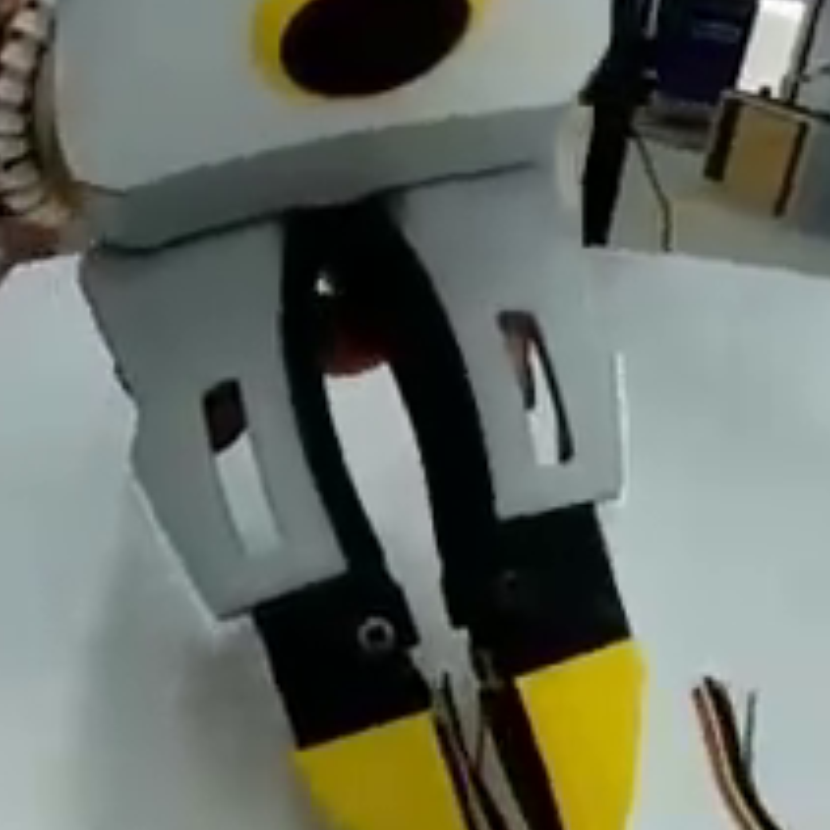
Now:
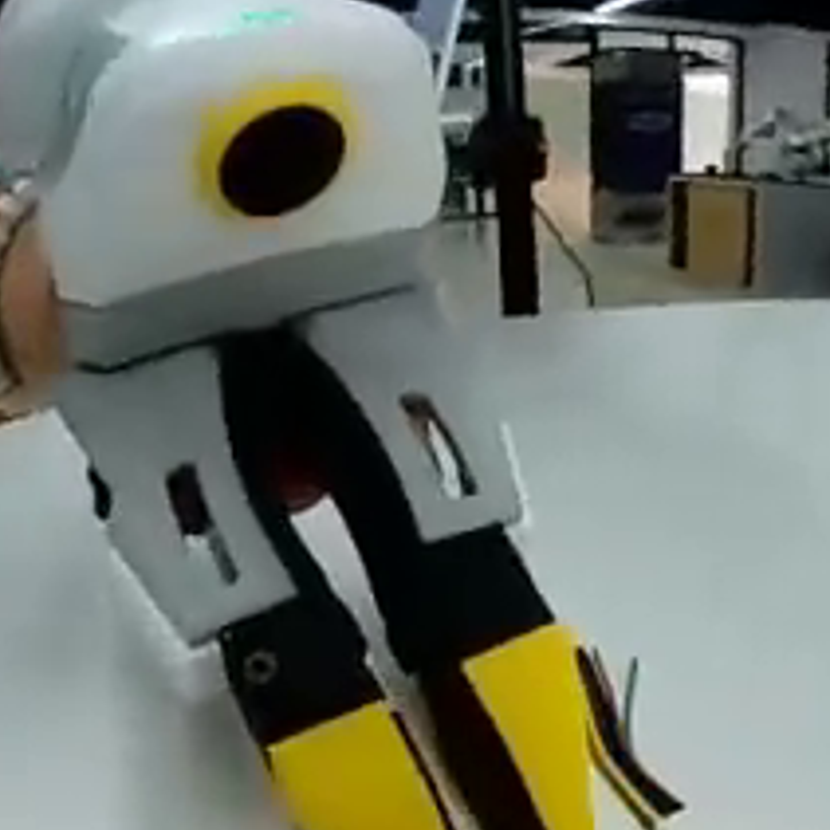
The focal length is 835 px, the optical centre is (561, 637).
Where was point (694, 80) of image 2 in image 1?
[770, 1]
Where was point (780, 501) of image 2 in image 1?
out of view
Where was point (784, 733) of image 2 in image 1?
out of view
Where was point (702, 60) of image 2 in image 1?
out of view
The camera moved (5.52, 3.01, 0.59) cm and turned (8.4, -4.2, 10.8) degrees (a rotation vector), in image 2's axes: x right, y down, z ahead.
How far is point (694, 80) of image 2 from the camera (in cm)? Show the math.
In image 1: (770, 1)
Lens distortion: too large to triangulate
Depth ~ 517.1 cm
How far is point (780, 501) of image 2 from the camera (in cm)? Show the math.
In image 1: out of view, so can't triangulate
Depth ~ 29.5 cm
